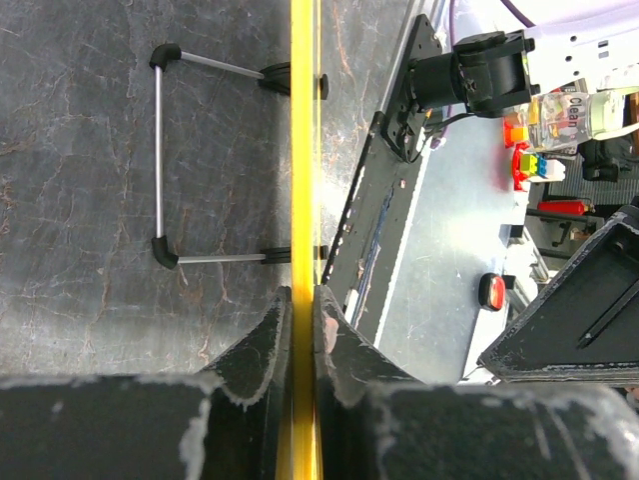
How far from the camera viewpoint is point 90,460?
0.03 m

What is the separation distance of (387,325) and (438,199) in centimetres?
21.4

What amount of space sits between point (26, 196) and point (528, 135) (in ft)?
3.05

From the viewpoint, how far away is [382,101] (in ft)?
1.72

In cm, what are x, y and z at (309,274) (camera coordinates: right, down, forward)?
(-0.3, 1.0, 12.5)

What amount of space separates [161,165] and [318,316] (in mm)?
232

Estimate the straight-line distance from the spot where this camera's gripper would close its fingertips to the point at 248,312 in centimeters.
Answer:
23.4

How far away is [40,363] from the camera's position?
24.9cm

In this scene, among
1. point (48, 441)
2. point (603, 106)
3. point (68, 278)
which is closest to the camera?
point (48, 441)

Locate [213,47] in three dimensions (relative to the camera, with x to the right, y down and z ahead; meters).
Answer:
(-0.083, -0.151, 0.336)

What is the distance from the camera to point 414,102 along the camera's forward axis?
557 millimetres

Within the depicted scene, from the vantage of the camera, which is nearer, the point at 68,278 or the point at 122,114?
the point at 68,278

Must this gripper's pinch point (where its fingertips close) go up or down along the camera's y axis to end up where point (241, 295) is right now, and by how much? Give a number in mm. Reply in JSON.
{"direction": "down", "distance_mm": 28}

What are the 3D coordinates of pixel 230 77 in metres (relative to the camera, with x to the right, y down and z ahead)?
(-0.073, -0.132, 0.349)

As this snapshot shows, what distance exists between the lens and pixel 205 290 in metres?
0.34

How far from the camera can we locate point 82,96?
10.36 inches

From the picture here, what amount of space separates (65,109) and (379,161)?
349mm

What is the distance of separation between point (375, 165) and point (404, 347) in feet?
0.80

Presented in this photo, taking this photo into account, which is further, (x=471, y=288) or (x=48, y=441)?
(x=471, y=288)

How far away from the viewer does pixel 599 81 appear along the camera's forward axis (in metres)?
0.87

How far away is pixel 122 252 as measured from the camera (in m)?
0.28

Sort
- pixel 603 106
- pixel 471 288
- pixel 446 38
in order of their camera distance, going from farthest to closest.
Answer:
pixel 603 106
pixel 471 288
pixel 446 38

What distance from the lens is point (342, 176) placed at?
1.540ft

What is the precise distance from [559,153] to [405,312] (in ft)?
2.01

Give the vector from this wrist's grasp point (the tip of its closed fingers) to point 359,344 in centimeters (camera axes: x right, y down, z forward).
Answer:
(1.5, 0.4, -5.4)

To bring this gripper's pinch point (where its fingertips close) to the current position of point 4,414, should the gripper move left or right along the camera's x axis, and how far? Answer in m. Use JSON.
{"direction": "left", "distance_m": 0.019}

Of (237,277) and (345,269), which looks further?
(345,269)
